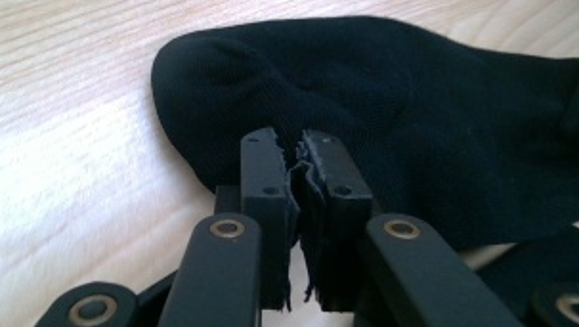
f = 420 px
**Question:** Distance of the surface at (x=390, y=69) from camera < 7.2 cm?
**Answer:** No.

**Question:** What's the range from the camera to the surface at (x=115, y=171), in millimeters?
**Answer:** 117 mm or so.

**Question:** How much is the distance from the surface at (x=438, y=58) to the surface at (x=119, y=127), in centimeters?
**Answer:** The distance is about 10.7 cm.

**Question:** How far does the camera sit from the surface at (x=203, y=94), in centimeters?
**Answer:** Depth: 10.5 cm.

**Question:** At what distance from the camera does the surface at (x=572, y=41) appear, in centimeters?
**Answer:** That's 20.6 cm.

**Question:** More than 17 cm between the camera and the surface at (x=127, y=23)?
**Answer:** No.

